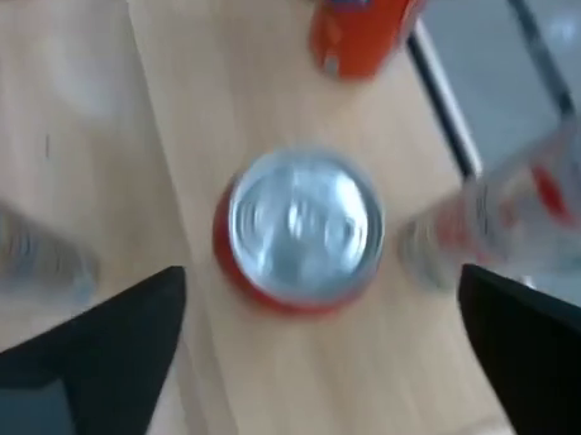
Is the point at (125, 178) further back in the scene than the point at (98, 324)? Yes or no?
Yes

distance from camera to the point at (222, 285)? Reply in plain English.
Around 250 mm.

please estimate depth for the point at (393, 122)
Reply in plain English.
The point at (393, 122) sits about 296 mm away.

In this picture, how far from the camera is the point at (76, 68)? Reply in plain English.
The camera is 319 mm from the point at (76, 68).

What's the range from the camera to the point at (163, 143)? Reply in plain English.
269 mm, roughly.

Find the distance between the point at (71, 233) and the camera. Reply in plain English.
Roughly 287 mm.

Straight-line distance, the point at (393, 122) to the point at (98, 324)? Reply in plain English.
They're about 264 mm apart.

